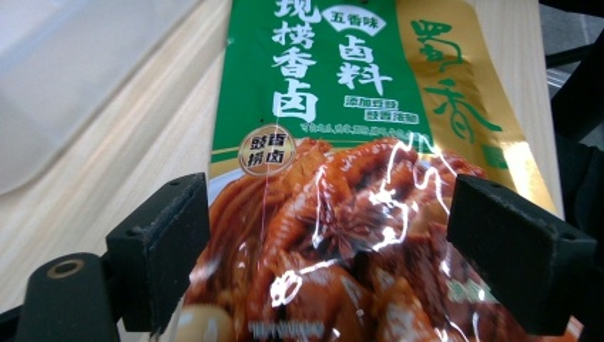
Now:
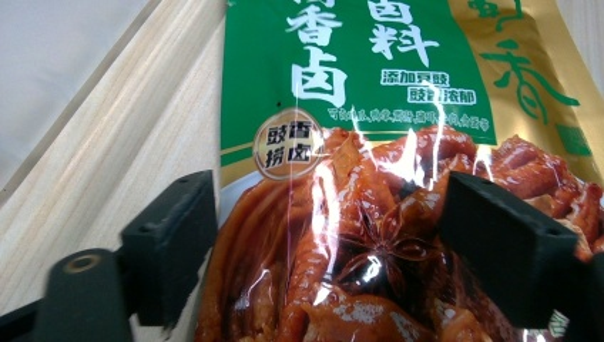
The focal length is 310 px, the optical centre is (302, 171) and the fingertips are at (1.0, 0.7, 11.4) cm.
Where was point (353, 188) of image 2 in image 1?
[316, 183]
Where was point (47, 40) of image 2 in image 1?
[81, 58]
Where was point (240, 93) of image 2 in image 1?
[233, 108]
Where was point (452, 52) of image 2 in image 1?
[402, 85]
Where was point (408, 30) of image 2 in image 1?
[369, 67]
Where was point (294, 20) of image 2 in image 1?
[278, 58]
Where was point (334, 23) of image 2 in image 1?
[309, 62]
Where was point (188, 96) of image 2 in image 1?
[191, 108]
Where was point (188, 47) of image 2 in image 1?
[194, 71]
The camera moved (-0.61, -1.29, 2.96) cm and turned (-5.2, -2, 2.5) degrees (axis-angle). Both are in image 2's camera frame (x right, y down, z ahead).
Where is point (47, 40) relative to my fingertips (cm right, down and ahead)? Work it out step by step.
Same point in image 1: (81, 58)
Lens distortion: small
Without the rotation = (81, 58) rotated by (5.2, 2, -2.5) degrees = (84, 38)
Disparity in x = 84 - 47 = 37 px
Pixels from centre = 84 - 302 = -218 px
Depth = (focal length × move right - pixels from centre × move ahead) / disparity = (310 × (-0.61) - (-218) × 2.96) / 37 = (-189.1 - (-645.28)) / 37 = 456.18 / 37 = 12.3 cm
Right of the camera = (x - centre x) × depth / focal length = (47 - 302) × 12.3 / 310 = -10.1 cm
Down from the camera = (y - centre y) × depth / focal length = (40 - 171) × 12.3 / 310 = -5.2 cm
From the fingertips = (right, down, depth) - fingertips = (-10.1, -5.2, 12.3) - (1.0, 0.7, 11.4) = (-11.1, -5.9, 0.9) cm
Between the fingers? no
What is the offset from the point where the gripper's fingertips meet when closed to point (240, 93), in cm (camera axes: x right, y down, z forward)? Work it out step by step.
Same point in image 1: (233, 108)
Lens distortion: small
Without the rotation = (233, 108) rotated by (5.2, 2, -2.5) degrees = (240, 82)
Disparity in y = 82 - 93 = -11 px
Pixels from centre = 82 - 171 = -89 px
Depth = (focal length × move down - pixels from centre × move ahead) / disparity = (310 × (-1.29) - (-89) × 2.96) / (-11) = (-399.9 - (-263.44)) / (-11) = -136.46 / (-11) = 12.4 cm
Right of the camera = (x - centre x) × depth / focal length = (240 - 302) × 12.4 / 310 = -2.5 cm
Down from the camera = (y - centre y) × depth / focal length = (93 - 171) × 12.4 / 310 = -3.1 cm
From the fingertips = (right, down, depth) - fingertips = (-2.5, -3.1, 12.4) - (1.0, 0.7, 11.4) = (-3.5, -3.8, 1.0) cm
Between the fingers? no
